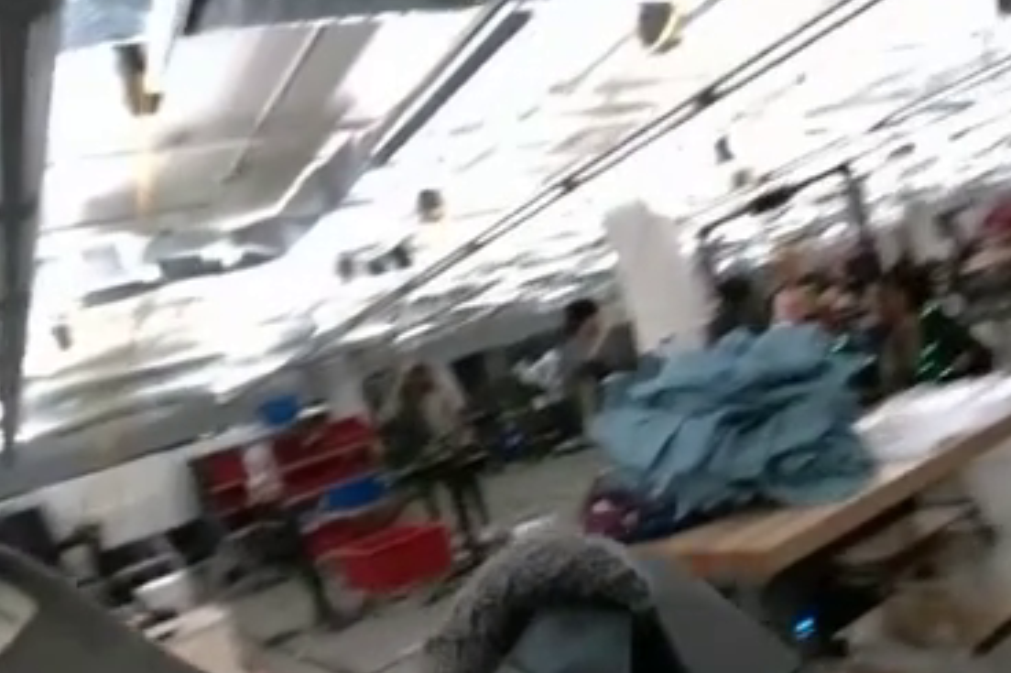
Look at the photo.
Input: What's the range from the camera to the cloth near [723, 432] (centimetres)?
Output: 179.5
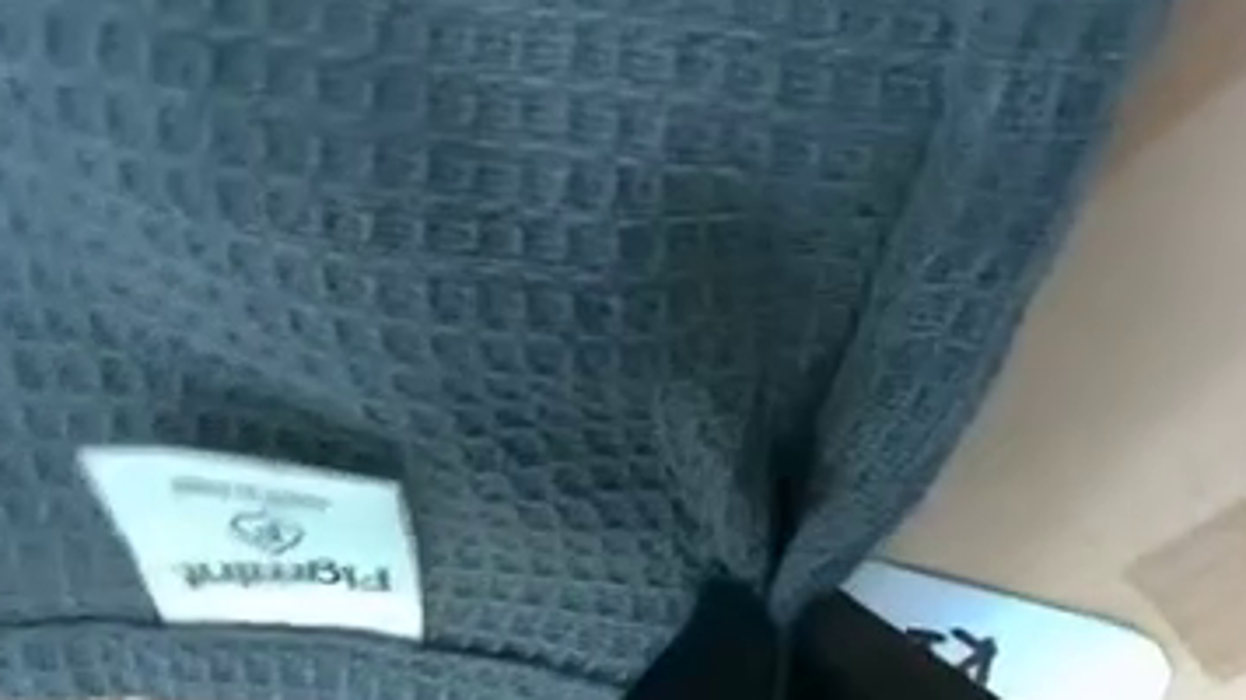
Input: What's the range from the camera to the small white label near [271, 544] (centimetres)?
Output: 11.5
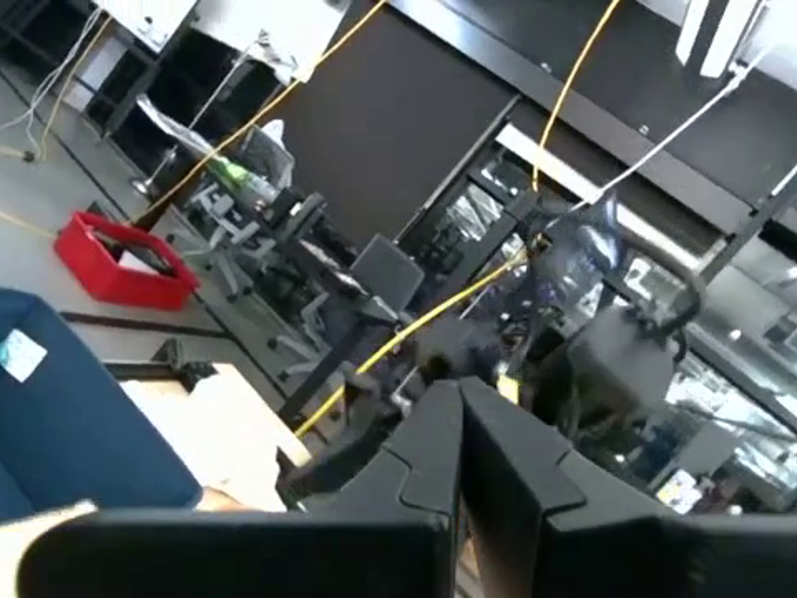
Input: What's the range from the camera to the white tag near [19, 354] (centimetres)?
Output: 51.4
